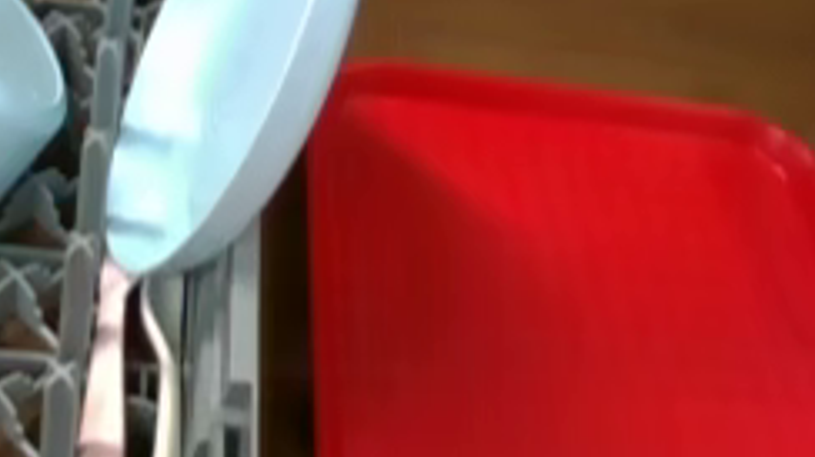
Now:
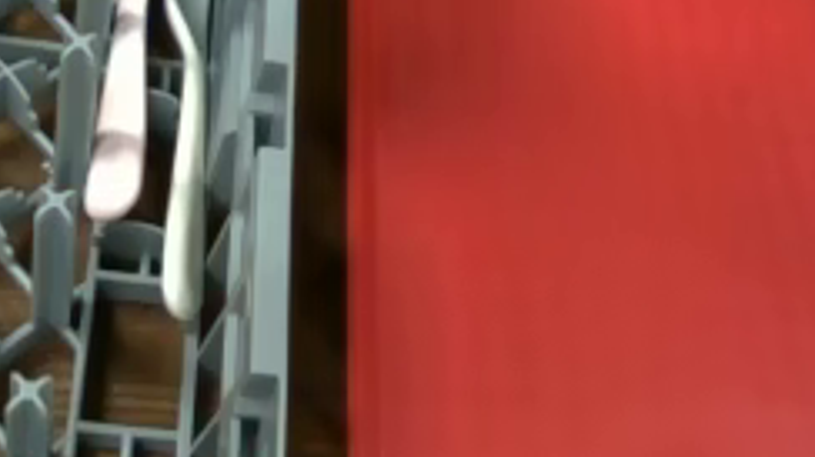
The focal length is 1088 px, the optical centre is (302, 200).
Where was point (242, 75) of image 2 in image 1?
[212, 385]
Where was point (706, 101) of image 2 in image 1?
[655, 368]
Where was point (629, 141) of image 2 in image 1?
[585, 413]
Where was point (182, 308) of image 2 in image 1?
out of view
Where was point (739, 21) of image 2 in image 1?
[679, 288]
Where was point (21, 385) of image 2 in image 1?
out of view
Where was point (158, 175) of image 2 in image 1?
out of view
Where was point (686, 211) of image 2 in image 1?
out of view
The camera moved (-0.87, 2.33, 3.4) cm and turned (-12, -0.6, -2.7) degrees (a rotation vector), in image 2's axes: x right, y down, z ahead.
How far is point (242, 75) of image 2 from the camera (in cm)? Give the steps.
In image 1: (212, 385)
Lens distortion: small
Without the rotation = (212, 385) rotated by (12, 0.6, 2.7) degrees = (221, 151)
Shift in y = 151 − 75 = 76 px
Pixels from centre = 151 − 200 = -49 px
Depth = (focal length × move down − pixels from centre × move ahead) / shift = (1088 × 2.33 − (-49) × 3.4) / 76 = (2535.04 − (-166.6)) / 76 = 2701.64 / 76 = 35.5 cm
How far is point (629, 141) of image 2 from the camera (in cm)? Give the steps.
In image 1: (585, 413)
Lens distortion: small
Without the rotation = (585, 413) rotated by (12, 0.6, 2.7) degrees = (587, 196)
Shift in y = 196 − 141 = 55 px
Pixels from centre = 196 − 200 = -4 px
Depth = (focal length × move down − pixels from centre × move ahead) / shift = (1088 × 2.33 − (-4) × 3.4) / 55 = (2535.04 − (-13.6)) / 55 = 2548.64 / 55 = 46.3 cm
